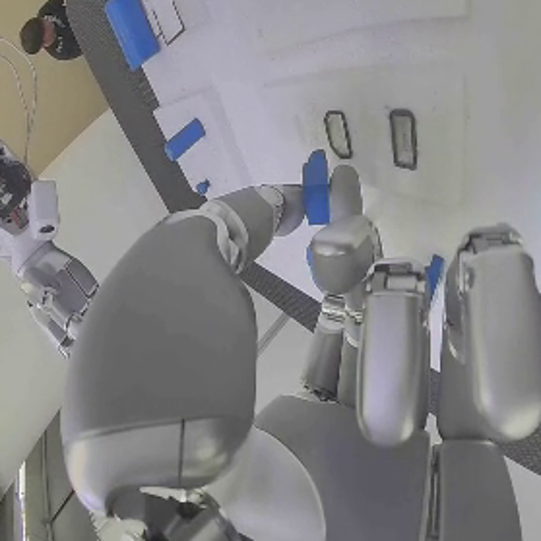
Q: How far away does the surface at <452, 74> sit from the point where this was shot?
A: 6.9 centimetres
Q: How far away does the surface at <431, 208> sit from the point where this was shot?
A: 11.8 centimetres
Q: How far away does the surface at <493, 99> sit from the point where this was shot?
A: 6.4 centimetres
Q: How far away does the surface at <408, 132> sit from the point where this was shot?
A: 9.6 centimetres
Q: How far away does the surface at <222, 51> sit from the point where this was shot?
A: 15.3 centimetres
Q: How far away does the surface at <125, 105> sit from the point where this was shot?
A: 42.4 centimetres
